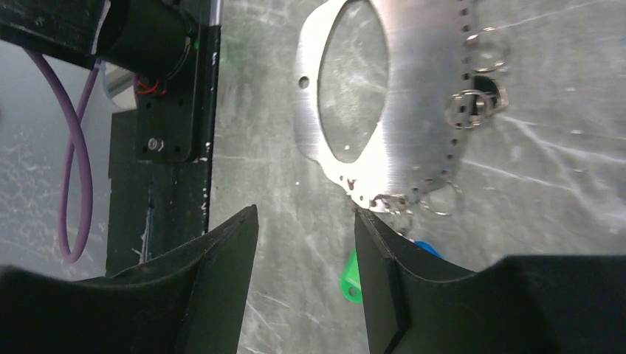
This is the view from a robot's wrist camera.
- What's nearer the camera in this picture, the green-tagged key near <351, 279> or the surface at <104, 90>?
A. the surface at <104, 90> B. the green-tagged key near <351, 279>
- B.
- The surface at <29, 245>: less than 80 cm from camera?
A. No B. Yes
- B.
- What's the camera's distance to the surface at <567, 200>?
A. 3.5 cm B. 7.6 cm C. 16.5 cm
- C.
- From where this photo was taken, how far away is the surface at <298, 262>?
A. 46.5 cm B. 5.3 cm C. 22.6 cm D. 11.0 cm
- C.
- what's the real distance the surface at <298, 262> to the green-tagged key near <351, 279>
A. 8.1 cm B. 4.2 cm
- B.
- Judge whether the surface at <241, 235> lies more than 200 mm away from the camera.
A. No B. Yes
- A.
